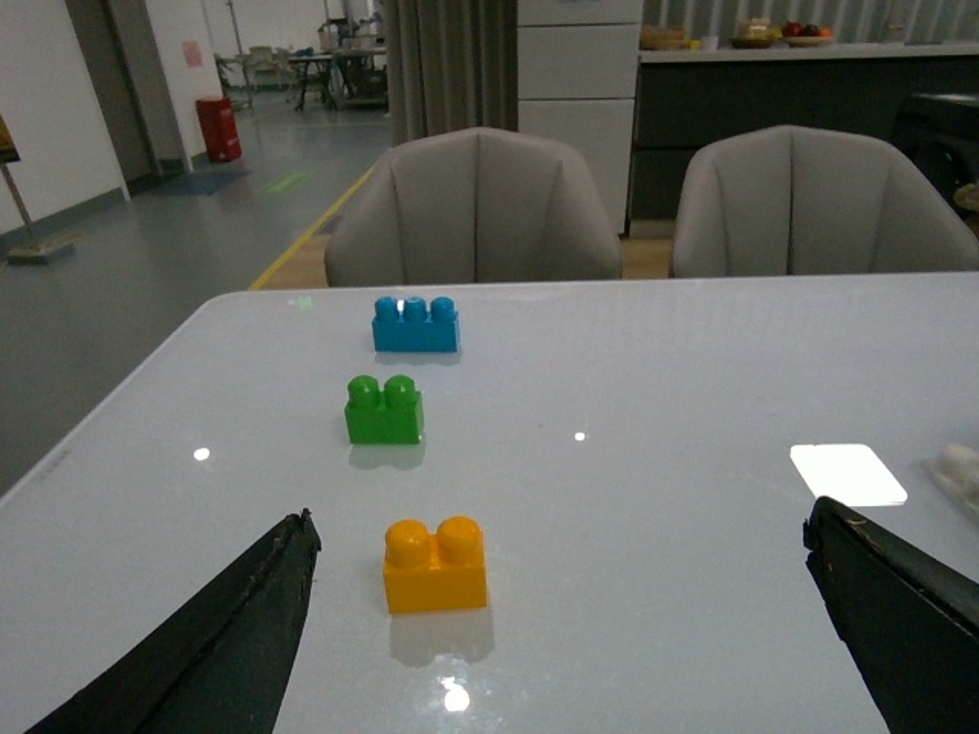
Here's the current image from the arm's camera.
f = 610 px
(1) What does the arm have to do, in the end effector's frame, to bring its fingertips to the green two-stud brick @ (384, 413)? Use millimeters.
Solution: left by 99, then down by 226, then forward by 369
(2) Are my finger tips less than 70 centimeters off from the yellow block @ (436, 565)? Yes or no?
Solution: Yes.
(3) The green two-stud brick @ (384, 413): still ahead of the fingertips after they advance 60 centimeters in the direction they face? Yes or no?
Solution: No.
